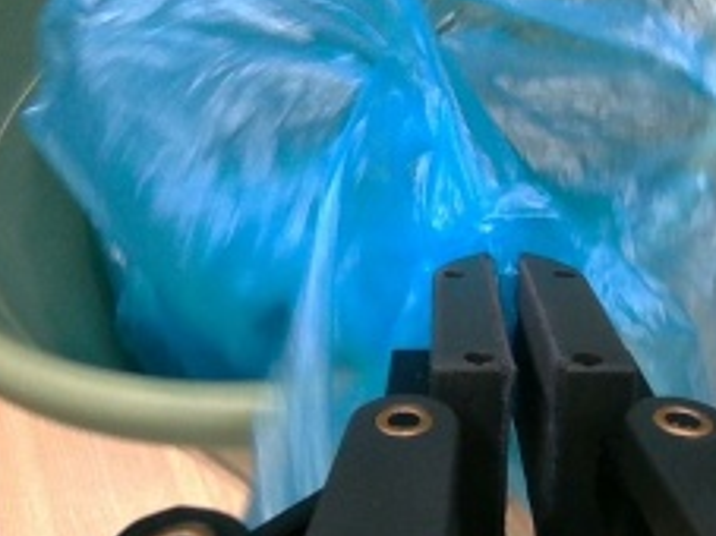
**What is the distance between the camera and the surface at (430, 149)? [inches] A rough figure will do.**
5 in.

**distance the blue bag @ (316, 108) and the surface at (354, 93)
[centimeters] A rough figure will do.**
1 cm.

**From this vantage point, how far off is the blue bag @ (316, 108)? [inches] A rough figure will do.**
6 in.

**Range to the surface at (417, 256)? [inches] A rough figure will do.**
5 in.

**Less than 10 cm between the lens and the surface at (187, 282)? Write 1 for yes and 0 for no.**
0

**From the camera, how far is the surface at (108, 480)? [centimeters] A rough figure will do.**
33 cm.

